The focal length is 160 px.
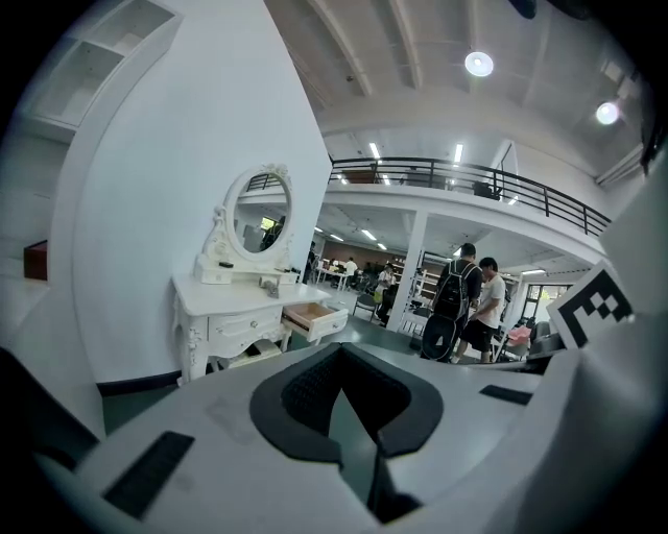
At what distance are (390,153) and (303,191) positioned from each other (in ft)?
14.170

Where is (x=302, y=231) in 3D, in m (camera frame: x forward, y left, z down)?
(1.393, 0.310, -0.327)

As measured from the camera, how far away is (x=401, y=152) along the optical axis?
12.505ft

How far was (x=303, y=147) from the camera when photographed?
1.112m

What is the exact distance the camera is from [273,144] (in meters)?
0.881

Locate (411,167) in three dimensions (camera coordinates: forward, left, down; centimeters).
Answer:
(290.8, -162.8, -216.6)

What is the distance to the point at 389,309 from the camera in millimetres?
3100

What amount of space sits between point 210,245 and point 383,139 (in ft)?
16.180

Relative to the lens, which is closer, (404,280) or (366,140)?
(404,280)

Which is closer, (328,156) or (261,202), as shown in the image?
(261,202)

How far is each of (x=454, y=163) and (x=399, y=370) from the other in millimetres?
4045

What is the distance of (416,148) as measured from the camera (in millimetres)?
3451

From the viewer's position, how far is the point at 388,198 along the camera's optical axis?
293.0 centimetres

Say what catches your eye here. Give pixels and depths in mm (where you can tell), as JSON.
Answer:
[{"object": "open drawer", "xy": [313, 316]}, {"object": "railed balcony", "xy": [470, 172], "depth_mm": 2357}, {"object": "hair dryer", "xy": [268, 287], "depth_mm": 874}]

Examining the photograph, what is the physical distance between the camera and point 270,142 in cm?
85.6

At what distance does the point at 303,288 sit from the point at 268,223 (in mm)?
560

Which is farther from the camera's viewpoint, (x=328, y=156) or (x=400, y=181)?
(x=400, y=181)

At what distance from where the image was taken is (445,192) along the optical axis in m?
2.378
